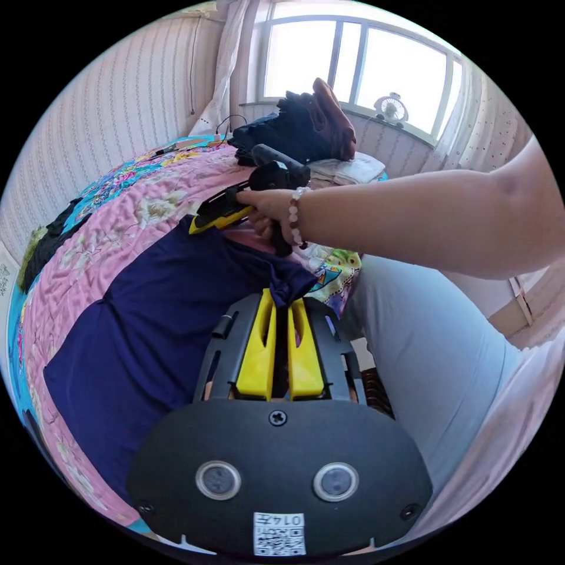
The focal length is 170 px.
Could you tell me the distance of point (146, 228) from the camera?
0.322 meters

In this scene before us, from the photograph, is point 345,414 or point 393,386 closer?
point 345,414

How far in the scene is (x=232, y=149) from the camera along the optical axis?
72.2cm

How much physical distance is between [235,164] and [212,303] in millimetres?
628

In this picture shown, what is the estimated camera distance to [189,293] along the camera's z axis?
222 millimetres

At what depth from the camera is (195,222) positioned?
267 millimetres

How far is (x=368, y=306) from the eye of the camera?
30.4 centimetres

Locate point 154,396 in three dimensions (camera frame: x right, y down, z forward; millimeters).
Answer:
(-166, 138, 141)

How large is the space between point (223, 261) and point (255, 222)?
8.0 centimetres

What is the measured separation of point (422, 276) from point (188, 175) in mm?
766

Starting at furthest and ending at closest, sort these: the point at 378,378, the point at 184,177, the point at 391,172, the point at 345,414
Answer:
the point at 391,172
the point at 184,177
the point at 378,378
the point at 345,414

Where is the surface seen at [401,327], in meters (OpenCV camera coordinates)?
(0.186, 0.063, 0.221)

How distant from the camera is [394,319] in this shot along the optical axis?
0.239 m

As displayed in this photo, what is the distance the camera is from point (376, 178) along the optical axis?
510mm

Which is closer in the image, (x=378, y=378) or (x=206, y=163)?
(x=378, y=378)

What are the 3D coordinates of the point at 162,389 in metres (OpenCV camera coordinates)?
(-0.156, 0.128, 0.150)

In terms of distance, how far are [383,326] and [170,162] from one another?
1.201m

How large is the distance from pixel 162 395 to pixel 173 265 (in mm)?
205

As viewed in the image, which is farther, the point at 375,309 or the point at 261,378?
the point at 375,309

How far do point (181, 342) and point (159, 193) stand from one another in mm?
531

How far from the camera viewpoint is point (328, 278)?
0.295 meters

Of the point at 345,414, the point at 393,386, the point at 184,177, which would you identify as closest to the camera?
the point at 345,414

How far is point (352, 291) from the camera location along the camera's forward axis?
1.189 feet
